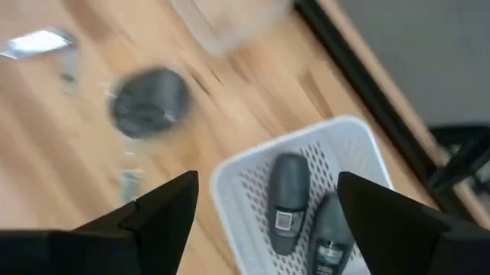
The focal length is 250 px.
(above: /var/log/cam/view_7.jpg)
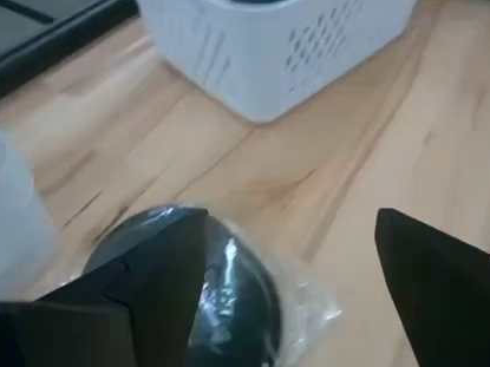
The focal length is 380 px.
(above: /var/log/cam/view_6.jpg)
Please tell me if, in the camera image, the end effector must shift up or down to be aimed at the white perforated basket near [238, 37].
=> Up in the wrist-cam view.
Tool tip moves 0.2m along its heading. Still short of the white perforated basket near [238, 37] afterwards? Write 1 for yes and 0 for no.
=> 0
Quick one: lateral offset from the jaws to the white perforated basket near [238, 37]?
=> Around 0.023m to the left.
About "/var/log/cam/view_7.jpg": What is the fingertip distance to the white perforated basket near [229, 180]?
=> That's about 0.194m.
